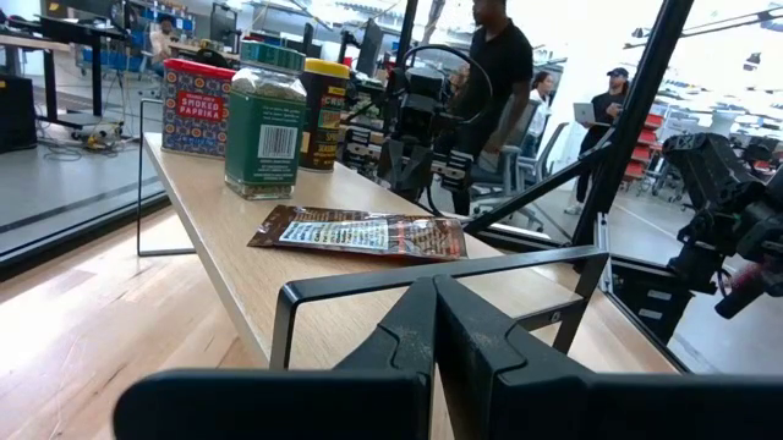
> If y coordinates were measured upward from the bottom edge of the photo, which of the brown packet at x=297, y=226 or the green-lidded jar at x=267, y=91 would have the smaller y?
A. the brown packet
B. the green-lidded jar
A
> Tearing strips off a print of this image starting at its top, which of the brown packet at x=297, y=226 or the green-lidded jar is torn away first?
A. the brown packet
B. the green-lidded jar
B
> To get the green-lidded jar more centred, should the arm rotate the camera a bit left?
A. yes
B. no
A
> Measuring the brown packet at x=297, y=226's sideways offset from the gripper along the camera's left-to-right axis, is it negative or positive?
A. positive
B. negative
B
